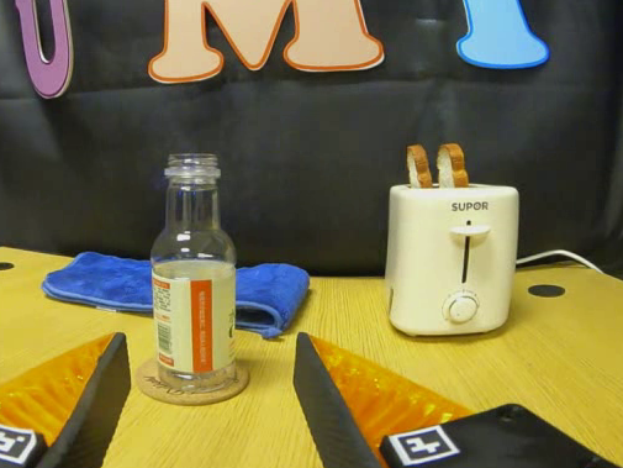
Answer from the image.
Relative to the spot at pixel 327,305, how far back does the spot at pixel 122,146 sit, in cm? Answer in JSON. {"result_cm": 9.5}
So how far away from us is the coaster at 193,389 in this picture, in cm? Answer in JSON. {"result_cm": 28.6}
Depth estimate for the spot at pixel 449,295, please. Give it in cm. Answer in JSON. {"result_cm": 36.3}
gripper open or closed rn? It's open.
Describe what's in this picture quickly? A gripper's jaws face a wooden table with a clear bottle on a coaster, a folded blue towel, and a white toaster holding bread, in front of a black backdrop with colorful letters.
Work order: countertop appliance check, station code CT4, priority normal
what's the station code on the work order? CT4
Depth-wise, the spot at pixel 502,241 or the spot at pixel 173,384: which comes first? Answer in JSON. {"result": "spot at pixel 173,384"}
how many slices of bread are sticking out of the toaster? There are two slices.
